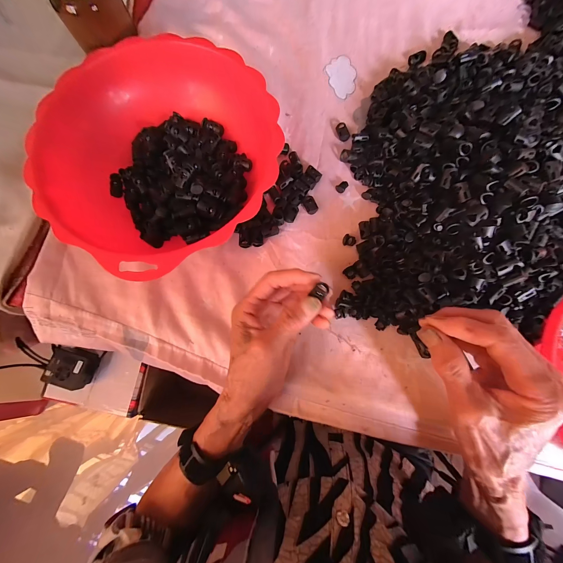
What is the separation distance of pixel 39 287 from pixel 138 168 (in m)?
0.176

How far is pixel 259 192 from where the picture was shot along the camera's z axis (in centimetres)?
23.4

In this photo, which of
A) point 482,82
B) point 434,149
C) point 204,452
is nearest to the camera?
point 204,452

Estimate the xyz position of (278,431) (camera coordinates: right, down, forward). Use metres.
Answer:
(-0.004, 0.215, 0.354)

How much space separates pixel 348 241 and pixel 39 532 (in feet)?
5.260

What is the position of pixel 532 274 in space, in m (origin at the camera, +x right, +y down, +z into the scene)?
(0.243, -0.007, 0.240)

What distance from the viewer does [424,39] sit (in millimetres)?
340

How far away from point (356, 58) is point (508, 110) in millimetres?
201

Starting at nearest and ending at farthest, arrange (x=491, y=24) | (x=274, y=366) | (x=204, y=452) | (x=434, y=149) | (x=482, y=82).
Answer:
(x=274, y=366)
(x=204, y=452)
(x=434, y=149)
(x=482, y=82)
(x=491, y=24)

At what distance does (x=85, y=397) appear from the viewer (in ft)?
1.801

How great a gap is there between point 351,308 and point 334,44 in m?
0.365

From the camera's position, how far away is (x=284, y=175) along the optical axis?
306 millimetres

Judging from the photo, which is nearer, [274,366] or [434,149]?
[274,366]

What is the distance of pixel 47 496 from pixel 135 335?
141.0 cm

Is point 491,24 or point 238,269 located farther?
point 491,24

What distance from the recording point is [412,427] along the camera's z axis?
0.259 metres

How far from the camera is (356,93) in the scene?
328 mm

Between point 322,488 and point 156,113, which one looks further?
point 156,113

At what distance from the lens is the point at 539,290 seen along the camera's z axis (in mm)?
247

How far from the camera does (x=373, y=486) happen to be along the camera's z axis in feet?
0.971

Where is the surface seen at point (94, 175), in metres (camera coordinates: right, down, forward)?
(-0.209, -0.118, 0.276)

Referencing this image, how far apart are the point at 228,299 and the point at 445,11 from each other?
1.665 feet

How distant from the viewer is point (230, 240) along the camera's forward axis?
0.294 meters
